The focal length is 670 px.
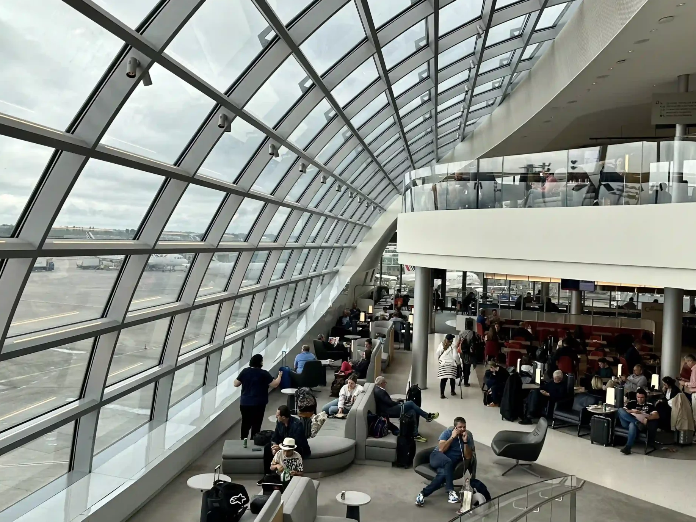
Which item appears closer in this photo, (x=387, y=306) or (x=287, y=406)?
(x=287, y=406)

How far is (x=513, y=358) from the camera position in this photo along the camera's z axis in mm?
20872

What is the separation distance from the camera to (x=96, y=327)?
986cm

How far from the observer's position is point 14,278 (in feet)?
25.0

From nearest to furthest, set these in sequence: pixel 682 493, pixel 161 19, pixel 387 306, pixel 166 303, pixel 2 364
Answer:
1. pixel 161 19
2. pixel 2 364
3. pixel 682 493
4. pixel 166 303
5. pixel 387 306

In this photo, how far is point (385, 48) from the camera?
11.8 metres

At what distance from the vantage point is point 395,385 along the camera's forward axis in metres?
19.7

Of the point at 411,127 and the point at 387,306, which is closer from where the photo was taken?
the point at 411,127

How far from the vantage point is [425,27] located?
12.0m

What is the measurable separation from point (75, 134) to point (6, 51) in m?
1.50

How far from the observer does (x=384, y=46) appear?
450 inches

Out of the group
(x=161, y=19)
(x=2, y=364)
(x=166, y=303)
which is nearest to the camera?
(x=161, y=19)

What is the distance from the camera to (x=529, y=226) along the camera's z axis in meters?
14.2

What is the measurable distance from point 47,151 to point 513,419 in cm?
1149

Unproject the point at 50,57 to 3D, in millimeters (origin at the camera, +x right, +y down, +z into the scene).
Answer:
(-2881, -1979, 6431)

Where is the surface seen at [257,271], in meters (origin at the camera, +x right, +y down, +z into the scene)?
(-2.58, 0.29, 19.10)

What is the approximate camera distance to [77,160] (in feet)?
24.6

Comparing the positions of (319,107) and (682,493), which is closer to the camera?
(682,493)

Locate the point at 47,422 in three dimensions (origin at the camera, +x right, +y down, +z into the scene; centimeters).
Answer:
(-401, 216, 895)

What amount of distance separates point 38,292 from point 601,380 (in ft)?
39.9

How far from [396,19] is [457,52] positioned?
13.3ft

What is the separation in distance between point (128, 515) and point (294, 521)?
124 inches

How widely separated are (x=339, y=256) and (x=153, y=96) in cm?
2671
